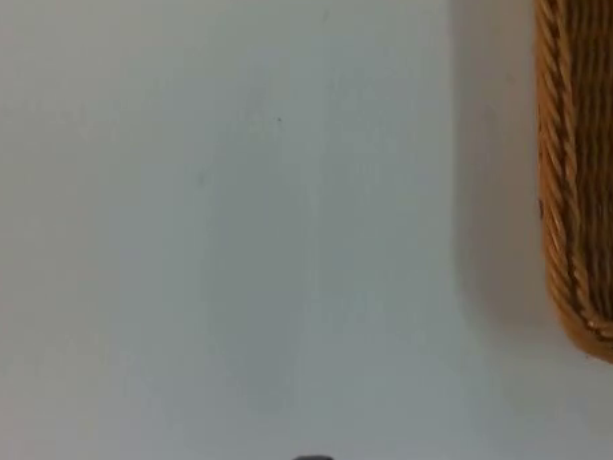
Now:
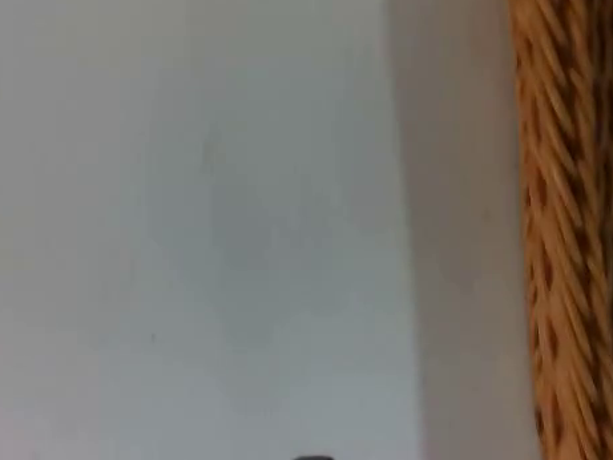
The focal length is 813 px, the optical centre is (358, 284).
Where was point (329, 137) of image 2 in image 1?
[411, 29]
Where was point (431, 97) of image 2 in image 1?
[483, 14]
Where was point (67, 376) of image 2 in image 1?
[231, 143]
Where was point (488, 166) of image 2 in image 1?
[521, 59]
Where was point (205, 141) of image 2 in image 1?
[331, 23]
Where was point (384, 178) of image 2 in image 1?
[447, 58]
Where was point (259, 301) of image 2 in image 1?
[357, 118]
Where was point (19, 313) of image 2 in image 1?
[208, 103]
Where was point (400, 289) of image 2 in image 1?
[454, 125]
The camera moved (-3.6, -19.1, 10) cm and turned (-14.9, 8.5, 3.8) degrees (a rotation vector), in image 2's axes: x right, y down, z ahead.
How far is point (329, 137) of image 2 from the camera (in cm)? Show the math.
Same point in image 1: (411, 29)
Lens distortion: small
With the camera's turn undone = (411, 29) rotated by (14.9, -8.5, -3.8) degrees = (262, -231)
Disparity in y = -231 - 137 = -368 px
Pixels from centre = -231 - 284 = -515 px
Depth = (focal length * move down - pixels from centre * move ahead) / disparity = (813 * (-19.1) - (-515) * 10) / (-368) = (-15528.3 - (-5150)) / (-368) = -10378.3 / (-368) = 28.2 cm
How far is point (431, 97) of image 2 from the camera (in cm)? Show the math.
Same point in image 1: (483, 14)
Lens distortion: small
With the camera's turn undone = (483, 14) rotated by (14.9, -8.5, -3.8) degrees = (341, -250)
Disparity in y = -250 - 97 = -347 px
Pixels from centre = -250 - 284 = -534 px
Depth = (focal length * move down - pixels from centre * move ahead) / disparity = (813 * (-19.1) - (-534) * 10) / (-347) = (-15528.3 - (-5340)) / (-347) = -10188.3 / (-347) = 29.4 cm
